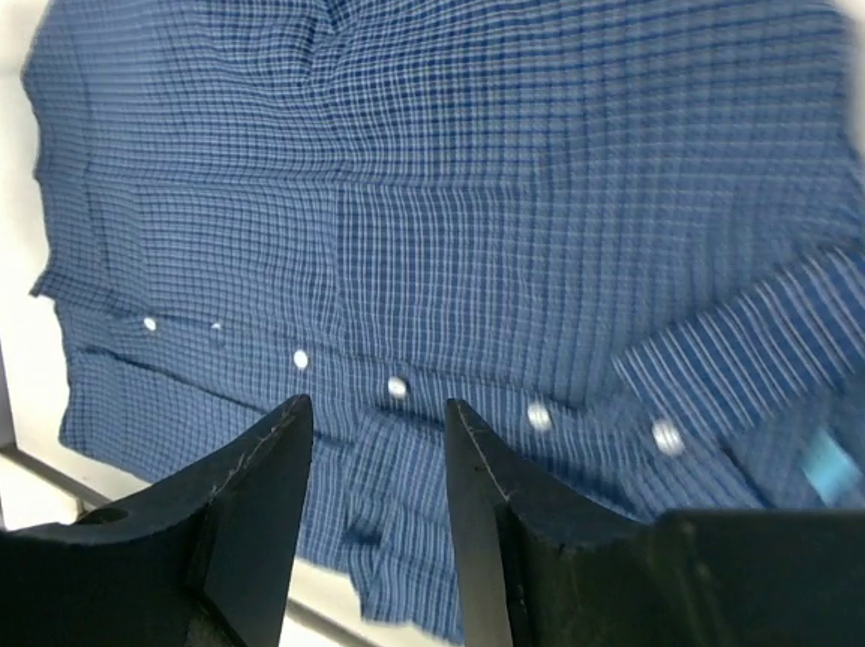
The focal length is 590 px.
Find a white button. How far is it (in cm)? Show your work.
Location: (666, 436)
Edges: (661, 419), (674, 456)
Span in pixels = sqrt((674 - 661)^2 + (456 - 419)^2) = 39 px
Real span: about 2.0 cm
Depth = focal length * real span / span in pixels = 590 * 2.0 / 39 = 30.3 cm
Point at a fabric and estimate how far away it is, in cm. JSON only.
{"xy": [570, 196], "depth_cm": 29.7}
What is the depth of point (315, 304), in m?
0.40
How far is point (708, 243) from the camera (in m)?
0.26
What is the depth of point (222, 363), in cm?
47.0
